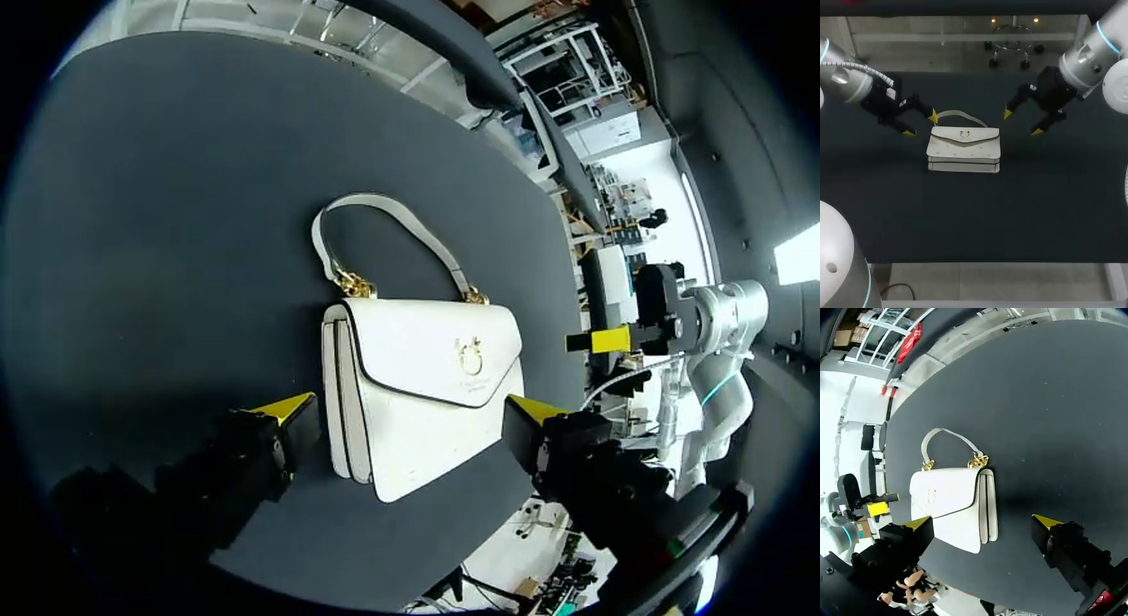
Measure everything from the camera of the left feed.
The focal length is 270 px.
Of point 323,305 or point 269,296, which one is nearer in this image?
point 269,296

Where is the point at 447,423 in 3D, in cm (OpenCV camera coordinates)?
(2.9, 8.9, 19.1)

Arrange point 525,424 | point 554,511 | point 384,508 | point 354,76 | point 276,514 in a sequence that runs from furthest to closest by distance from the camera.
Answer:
point 554,511 → point 354,76 → point 384,508 → point 276,514 → point 525,424

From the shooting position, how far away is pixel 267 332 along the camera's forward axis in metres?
0.169

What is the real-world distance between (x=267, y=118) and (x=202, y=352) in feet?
0.682

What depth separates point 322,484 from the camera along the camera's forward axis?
17.0 cm

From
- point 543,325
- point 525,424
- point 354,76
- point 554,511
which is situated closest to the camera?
point 525,424

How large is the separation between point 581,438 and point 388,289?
0.202 meters

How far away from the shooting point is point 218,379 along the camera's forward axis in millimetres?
140

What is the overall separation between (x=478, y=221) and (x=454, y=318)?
21.0 cm

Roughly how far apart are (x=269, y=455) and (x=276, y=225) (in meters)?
0.170

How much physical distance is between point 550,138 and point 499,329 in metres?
1.499

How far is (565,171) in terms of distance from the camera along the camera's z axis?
112.6cm

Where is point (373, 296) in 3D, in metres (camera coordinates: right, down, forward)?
(-0.028, -0.008, 0.210)

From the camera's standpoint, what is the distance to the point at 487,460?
304 millimetres

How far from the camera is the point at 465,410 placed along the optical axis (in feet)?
0.677

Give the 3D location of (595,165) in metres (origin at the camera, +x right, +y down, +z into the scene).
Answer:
(3.515, -2.662, 3.740)

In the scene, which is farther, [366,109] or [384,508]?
[366,109]

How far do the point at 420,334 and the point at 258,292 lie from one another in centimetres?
12.0

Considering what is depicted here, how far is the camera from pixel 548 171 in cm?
119.5

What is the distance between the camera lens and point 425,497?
0.759ft

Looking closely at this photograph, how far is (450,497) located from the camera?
0.830ft

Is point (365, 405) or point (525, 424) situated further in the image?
point (365, 405)
